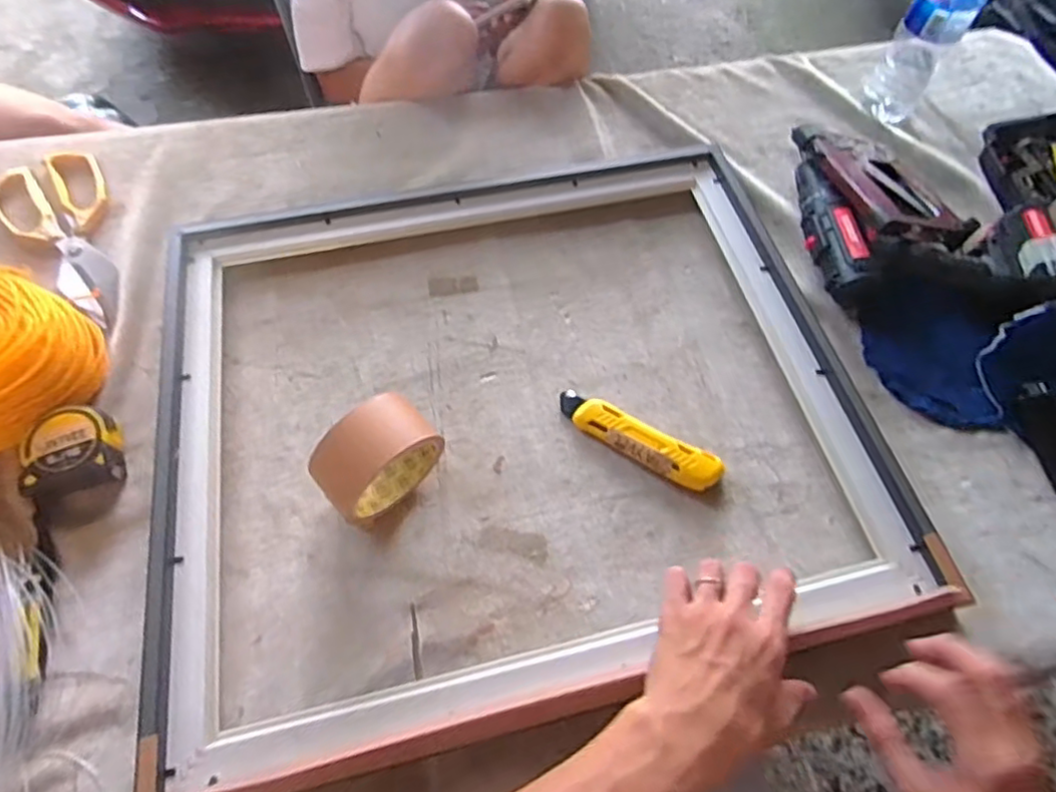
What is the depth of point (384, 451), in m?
0.458
